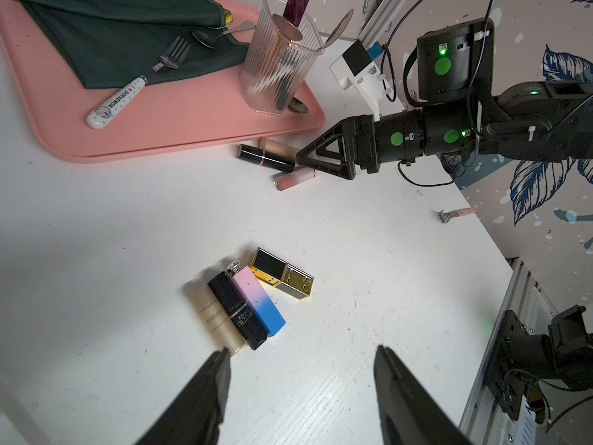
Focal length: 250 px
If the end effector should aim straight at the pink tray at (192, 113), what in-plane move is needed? left: 5.6 inches / up: 2.1 inches
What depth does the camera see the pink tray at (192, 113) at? 12.8 inches
